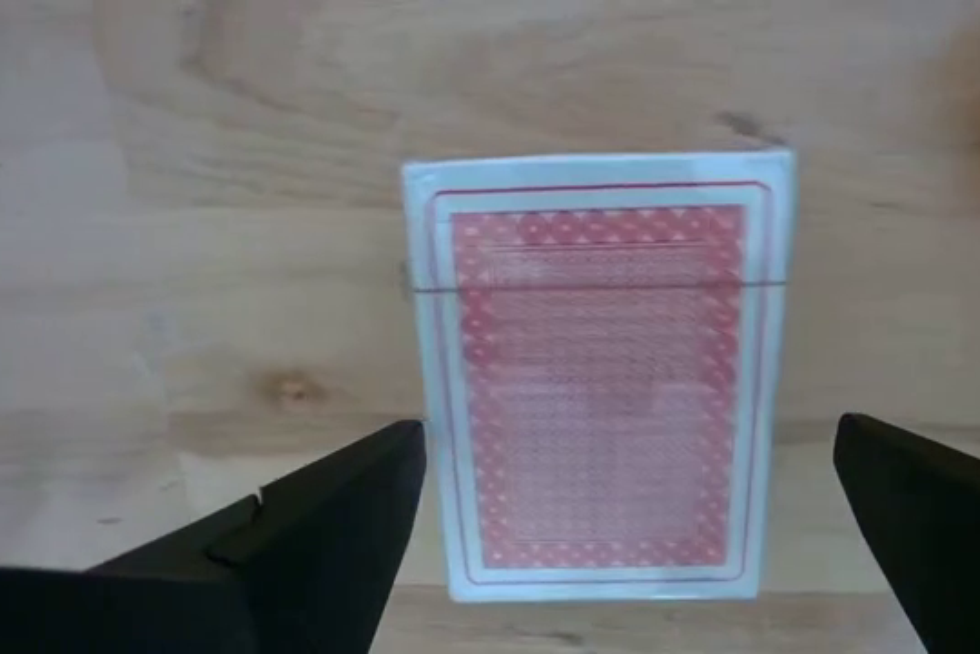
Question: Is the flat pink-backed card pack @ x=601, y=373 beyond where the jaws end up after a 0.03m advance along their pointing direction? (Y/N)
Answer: N

